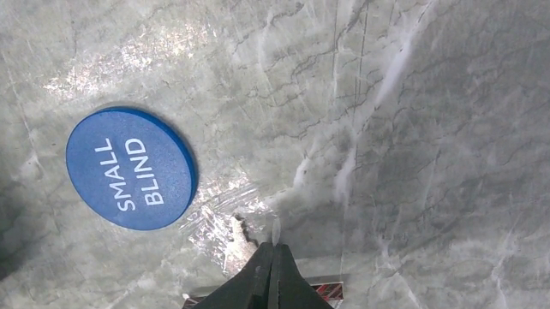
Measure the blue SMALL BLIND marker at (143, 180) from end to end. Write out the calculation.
Physical size ≈ 4.8 cm
Opposite edges: (83, 119), (179, 216)
Size in the image = √((179 - 83)² + (216 - 119)²) = 136 px
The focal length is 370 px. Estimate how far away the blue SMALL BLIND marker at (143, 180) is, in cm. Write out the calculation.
Depth = focal length · physical size / size in the image = 370 · 4.8 / 136 = 13.1 cm
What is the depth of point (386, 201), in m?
0.138
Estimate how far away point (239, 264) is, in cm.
15.8
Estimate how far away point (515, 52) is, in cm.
11.0
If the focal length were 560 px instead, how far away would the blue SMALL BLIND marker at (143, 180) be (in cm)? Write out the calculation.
Depth = focal length · physical size / size in the image = 560 · 4.8 / 136 = 19.8 cm
